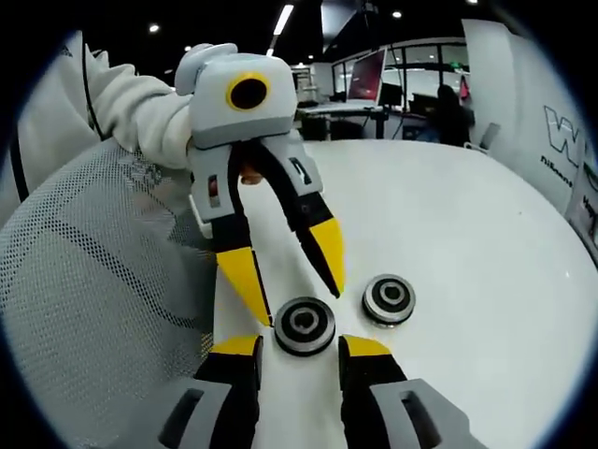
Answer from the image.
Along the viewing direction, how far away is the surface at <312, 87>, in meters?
It's about 3.200m away.

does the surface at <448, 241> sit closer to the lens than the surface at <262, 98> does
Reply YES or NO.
NO

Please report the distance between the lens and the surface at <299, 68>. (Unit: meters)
That's 3.939m.

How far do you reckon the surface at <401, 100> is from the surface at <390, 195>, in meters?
Around 2.819m, point to point.

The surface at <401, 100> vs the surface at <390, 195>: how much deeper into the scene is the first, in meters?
Roughly 1.708m farther from the camera.

